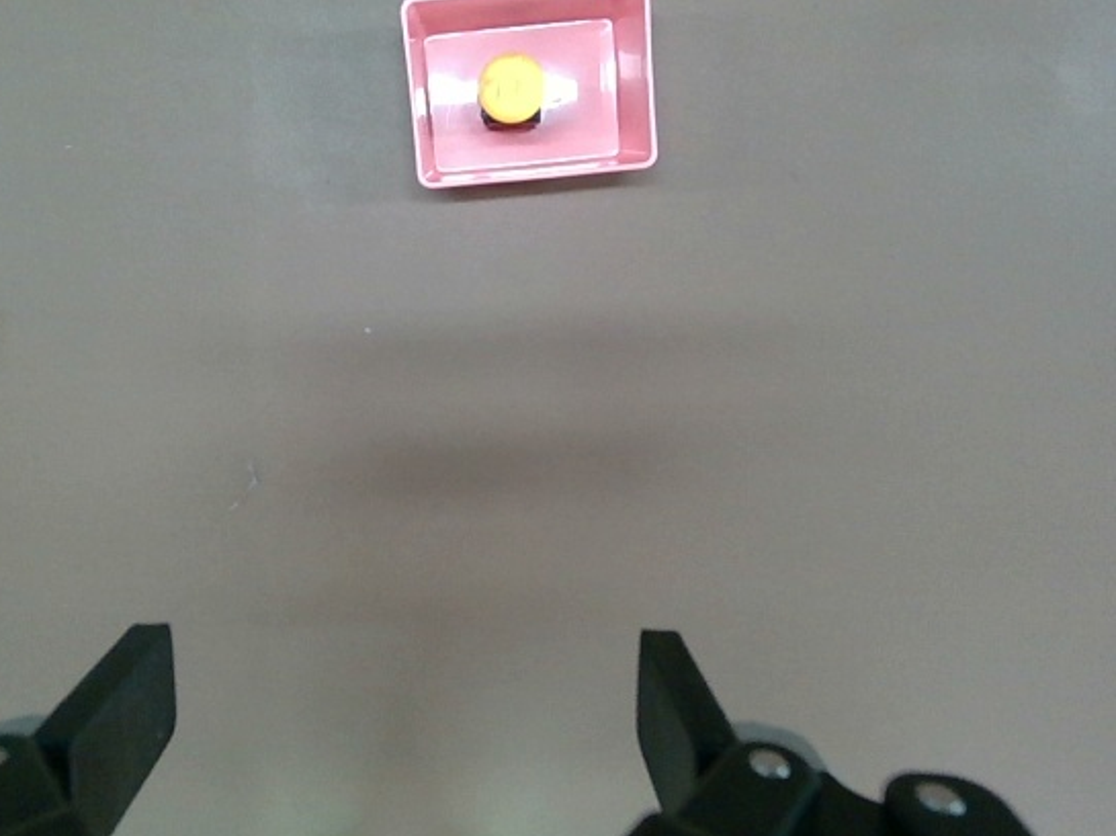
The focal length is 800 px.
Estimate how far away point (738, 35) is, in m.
0.526
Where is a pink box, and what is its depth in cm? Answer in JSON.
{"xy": [586, 29], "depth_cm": 52.1}
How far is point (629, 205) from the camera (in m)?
0.548
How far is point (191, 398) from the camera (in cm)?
57.2
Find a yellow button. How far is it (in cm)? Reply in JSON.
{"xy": [512, 76], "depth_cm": 45.7}
